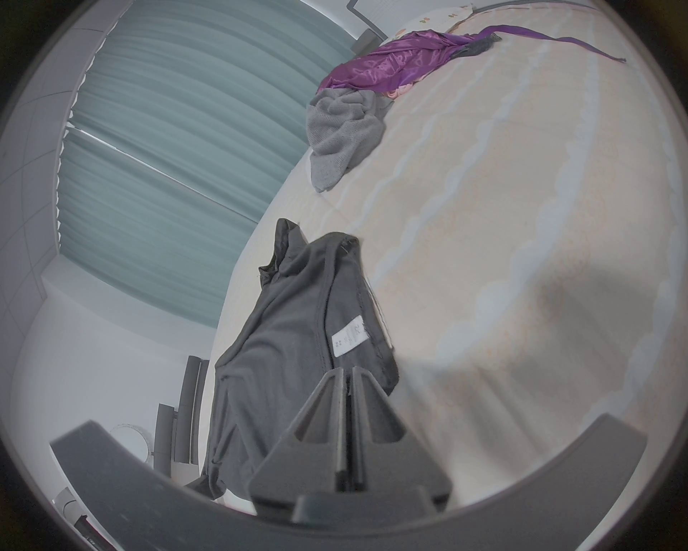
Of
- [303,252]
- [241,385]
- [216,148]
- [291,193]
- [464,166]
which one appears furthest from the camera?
[216,148]

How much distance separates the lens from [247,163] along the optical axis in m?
1.19

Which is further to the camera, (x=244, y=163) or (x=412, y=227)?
(x=244, y=163)

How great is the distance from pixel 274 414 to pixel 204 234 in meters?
1.81

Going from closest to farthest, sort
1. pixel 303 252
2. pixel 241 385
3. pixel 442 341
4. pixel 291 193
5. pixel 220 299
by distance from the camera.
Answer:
pixel 442 341, pixel 303 252, pixel 241 385, pixel 291 193, pixel 220 299

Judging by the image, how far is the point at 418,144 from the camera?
0.17 meters

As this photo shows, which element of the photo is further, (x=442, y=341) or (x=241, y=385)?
(x=241, y=385)

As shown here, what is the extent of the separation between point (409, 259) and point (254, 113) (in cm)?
158.0

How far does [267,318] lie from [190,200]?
5.372 feet

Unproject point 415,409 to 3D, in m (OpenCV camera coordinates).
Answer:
(0.039, 0.072, 0.084)

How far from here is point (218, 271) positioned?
169.5cm

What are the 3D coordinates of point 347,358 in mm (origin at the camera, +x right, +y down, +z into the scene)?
(3, 60, 128)

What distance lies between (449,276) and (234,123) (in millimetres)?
1639

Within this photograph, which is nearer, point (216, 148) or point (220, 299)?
point (216, 148)

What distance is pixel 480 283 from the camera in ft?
0.28

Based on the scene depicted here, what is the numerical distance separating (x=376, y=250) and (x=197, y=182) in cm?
170.7

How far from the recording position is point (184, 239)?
1.38 metres

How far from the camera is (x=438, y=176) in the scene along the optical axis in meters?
0.13

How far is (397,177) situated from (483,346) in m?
0.17

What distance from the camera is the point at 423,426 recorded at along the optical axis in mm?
76

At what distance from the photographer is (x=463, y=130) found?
0.12 metres

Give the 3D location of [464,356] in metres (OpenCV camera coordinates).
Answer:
(0.060, 0.040, 0.078)

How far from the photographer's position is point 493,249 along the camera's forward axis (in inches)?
3.32
